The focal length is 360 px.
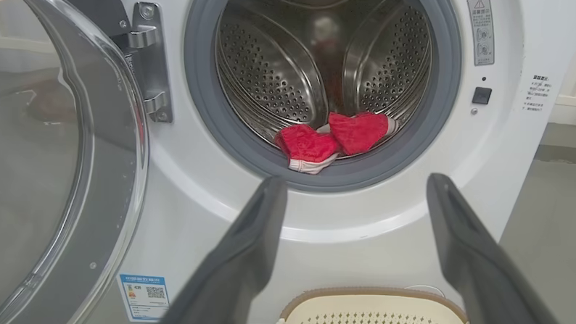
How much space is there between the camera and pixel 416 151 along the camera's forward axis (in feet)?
1.50

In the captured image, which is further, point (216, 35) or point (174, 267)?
point (174, 267)

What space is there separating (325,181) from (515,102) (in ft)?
0.89

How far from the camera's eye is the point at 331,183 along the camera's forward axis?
50.4 centimetres

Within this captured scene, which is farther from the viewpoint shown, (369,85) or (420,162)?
(369,85)

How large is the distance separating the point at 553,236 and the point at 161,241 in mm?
913

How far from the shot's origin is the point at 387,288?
22.27 inches

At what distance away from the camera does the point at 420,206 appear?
49.8 cm

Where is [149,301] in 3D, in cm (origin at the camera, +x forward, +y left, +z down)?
(61.9, 21.2, 21.8)

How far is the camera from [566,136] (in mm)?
1217

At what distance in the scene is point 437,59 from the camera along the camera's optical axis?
39.8 cm

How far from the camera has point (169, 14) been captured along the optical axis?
399 millimetres

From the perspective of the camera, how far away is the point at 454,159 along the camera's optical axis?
1.511 ft

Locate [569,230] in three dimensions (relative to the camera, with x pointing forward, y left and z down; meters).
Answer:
(0.849, -0.753, 0.195)

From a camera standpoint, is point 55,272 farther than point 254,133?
No

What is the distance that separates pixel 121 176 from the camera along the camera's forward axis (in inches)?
12.29

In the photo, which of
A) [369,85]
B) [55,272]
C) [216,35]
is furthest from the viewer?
[369,85]

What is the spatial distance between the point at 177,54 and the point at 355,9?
403mm

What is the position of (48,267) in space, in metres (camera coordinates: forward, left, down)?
(0.329, 0.192, 0.085)

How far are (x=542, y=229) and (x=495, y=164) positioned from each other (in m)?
0.60

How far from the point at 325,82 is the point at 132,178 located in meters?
0.56

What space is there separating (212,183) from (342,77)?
40.2 centimetres

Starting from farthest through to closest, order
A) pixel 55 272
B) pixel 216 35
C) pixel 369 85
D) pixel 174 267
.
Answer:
pixel 369 85 → pixel 174 267 → pixel 216 35 → pixel 55 272
